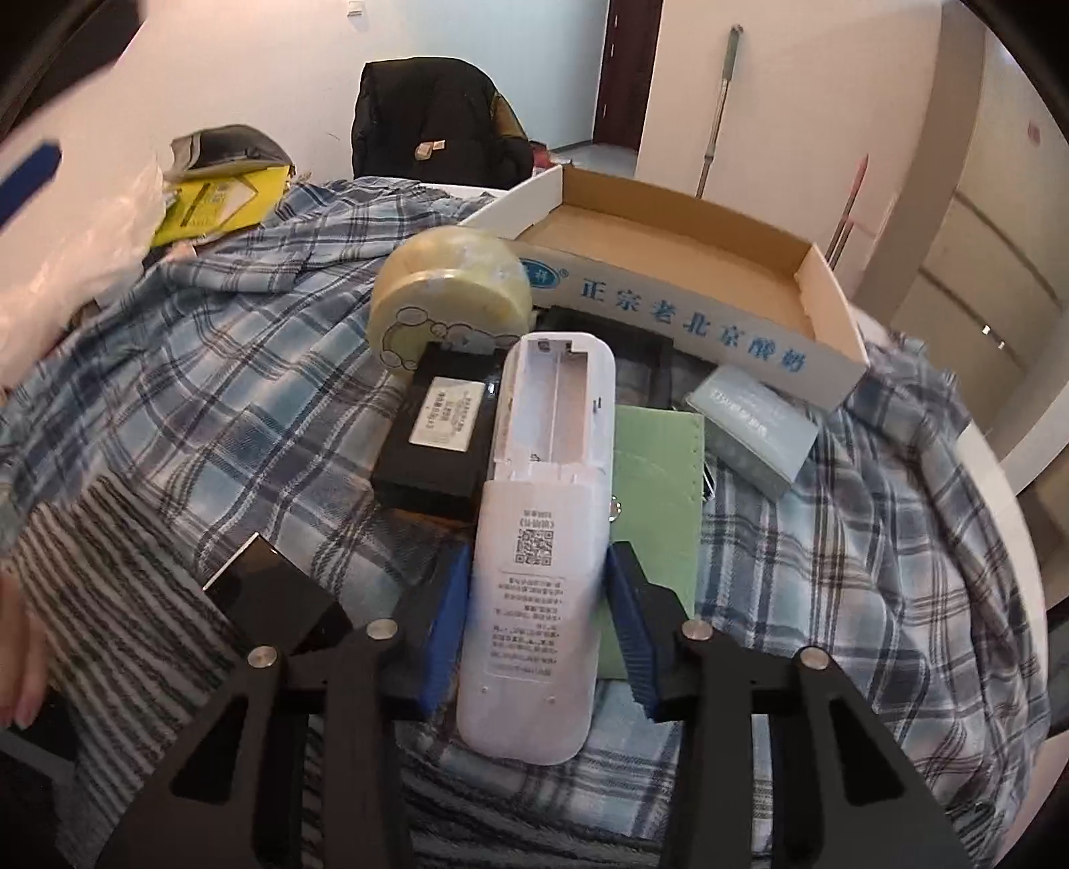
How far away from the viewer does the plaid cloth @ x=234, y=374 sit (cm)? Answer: approximately 19.1 centimeters
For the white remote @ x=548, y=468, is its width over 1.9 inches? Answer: no
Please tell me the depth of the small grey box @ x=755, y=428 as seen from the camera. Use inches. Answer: approximately 6.7 inches
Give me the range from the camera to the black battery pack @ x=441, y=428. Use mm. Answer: approximately 137 millimeters
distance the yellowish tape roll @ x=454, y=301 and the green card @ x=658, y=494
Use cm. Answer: approximately 10.2 centimeters
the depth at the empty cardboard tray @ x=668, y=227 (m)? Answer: approximately 0.313 meters
